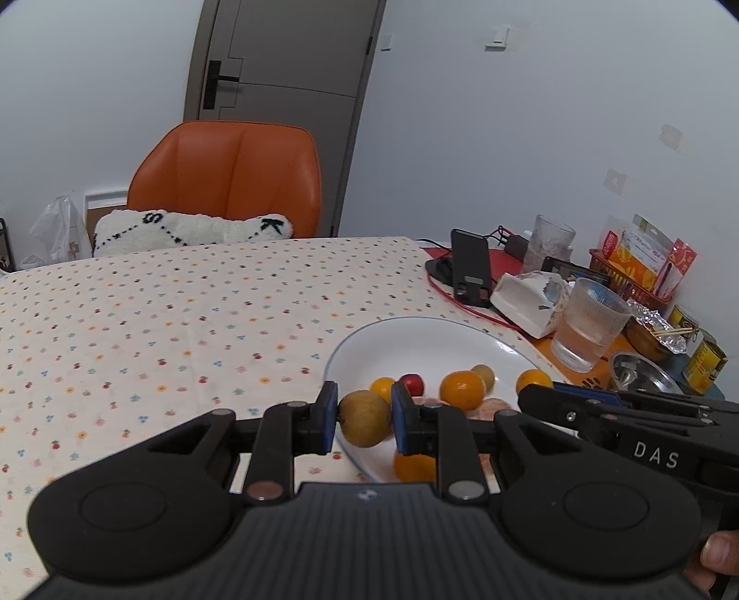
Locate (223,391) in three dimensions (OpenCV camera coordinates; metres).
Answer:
(-0.115, 0.066, 0.253)

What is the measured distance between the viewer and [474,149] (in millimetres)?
1036

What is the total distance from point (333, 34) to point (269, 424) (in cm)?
183.4

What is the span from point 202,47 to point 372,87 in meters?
0.866

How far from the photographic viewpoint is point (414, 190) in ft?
4.407

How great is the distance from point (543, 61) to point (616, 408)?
1058 millimetres

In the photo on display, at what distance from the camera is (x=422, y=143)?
4.118 feet

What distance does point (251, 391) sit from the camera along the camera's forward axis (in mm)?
261

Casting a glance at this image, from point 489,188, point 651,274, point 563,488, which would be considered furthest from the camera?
point 489,188

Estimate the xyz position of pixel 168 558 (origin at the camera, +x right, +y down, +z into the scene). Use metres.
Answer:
(-0.031, 0.040, 0.037)

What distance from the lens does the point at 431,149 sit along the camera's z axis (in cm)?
122.1

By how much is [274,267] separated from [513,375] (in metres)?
0.321

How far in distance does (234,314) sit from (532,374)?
0.932ft

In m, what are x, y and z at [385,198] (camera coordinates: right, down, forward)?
(0.087, -0.503, 1.516)

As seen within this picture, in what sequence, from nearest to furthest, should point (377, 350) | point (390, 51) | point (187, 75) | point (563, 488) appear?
point (563, 488)
point (377, 350)
point (187, 75)
point (390, 51)

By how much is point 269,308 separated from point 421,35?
1.440 meters

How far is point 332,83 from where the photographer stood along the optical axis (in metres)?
1.454

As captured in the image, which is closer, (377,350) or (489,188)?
(377,350)

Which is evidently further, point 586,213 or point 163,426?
point 586,213

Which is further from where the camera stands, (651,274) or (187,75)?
(187,75)

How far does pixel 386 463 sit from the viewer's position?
0.727 ft

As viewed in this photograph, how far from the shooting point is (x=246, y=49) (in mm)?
1160

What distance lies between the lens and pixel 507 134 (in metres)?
0.906
